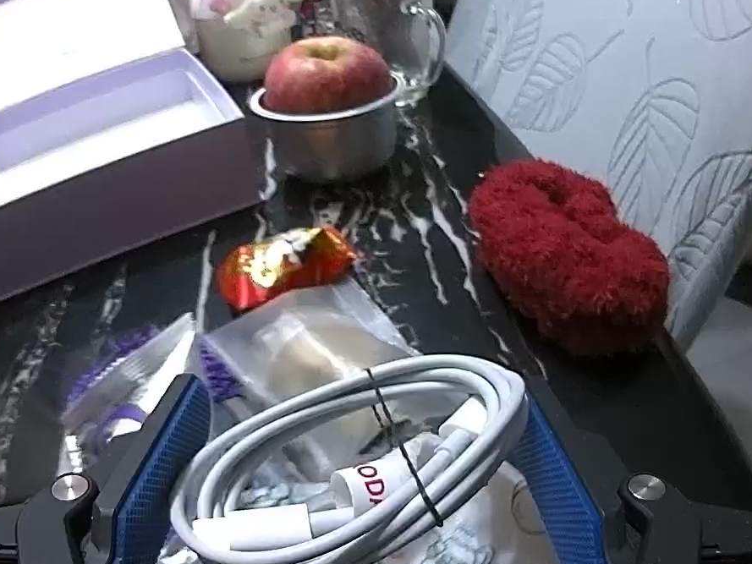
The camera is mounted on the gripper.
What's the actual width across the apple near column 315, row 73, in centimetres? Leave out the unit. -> 7.3
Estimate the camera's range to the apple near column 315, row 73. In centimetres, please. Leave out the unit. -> 27.9
